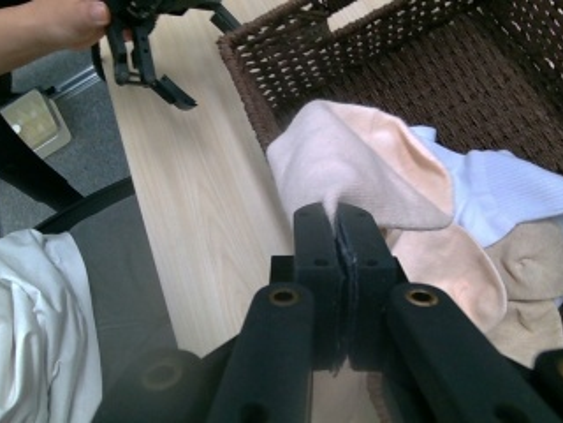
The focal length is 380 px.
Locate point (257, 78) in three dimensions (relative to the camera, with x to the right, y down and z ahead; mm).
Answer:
(-21, -120, 347)

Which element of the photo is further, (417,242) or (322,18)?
(322,18)

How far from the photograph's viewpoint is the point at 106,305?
46.6 centimetres

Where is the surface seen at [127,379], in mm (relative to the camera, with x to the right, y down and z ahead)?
(-22, 24, 56)

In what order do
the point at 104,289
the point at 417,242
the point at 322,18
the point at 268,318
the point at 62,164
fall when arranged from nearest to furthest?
the point at 268,318 → the point at 417,242 → the point at 322,18 → the point at 104,289 → the point at 62,164

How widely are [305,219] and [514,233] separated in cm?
25.3

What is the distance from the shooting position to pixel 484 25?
37.3cm

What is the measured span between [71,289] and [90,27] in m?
0.289

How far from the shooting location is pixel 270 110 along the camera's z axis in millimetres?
368

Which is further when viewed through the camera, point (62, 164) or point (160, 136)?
point (62, 164)

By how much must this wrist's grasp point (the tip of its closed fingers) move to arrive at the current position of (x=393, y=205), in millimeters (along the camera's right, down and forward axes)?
(30, -9, 32)

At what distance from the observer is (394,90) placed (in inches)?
14.89

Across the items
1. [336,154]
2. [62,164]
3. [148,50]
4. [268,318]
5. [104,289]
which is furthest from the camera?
[62,164]

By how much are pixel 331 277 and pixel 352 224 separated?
0.022 meters

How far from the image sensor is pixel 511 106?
0.342 meters

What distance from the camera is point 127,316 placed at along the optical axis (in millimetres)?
469

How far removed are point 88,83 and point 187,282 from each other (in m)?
1.317

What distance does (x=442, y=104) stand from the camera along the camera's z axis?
0.360 meters

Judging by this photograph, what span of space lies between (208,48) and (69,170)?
1.071 m

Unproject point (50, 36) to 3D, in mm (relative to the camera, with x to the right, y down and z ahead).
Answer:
(-219, -166, 368)

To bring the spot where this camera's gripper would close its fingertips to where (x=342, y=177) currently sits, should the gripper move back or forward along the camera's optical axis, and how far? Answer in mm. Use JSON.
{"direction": "forward", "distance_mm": 18}

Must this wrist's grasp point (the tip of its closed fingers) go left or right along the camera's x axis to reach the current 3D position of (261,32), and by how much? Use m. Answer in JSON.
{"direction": "left", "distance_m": 0.029}

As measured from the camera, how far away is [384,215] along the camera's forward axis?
14.2cm

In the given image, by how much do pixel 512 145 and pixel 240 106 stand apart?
27.4 centimetres

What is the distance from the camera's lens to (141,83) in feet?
1.158

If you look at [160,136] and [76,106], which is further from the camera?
[76,106]

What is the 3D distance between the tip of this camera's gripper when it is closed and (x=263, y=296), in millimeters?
45
